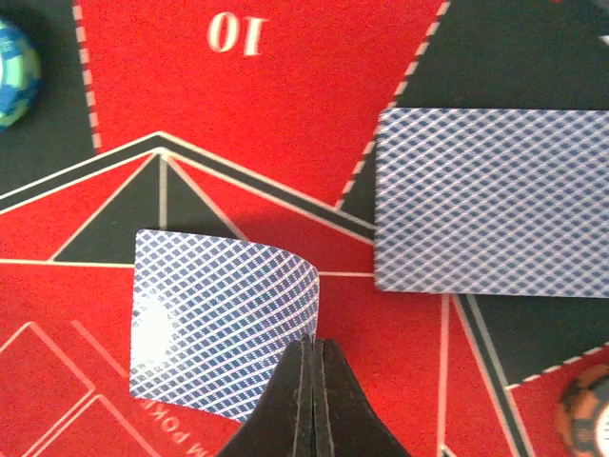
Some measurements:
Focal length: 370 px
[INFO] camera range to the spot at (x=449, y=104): 12.7 centimeters
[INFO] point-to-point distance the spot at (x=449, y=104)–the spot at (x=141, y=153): 10.9 centimeters
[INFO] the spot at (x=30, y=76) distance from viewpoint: 12.3 centimeters
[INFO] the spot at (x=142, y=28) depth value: 13.1 centimeters
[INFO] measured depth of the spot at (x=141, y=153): 13.3 centimeters
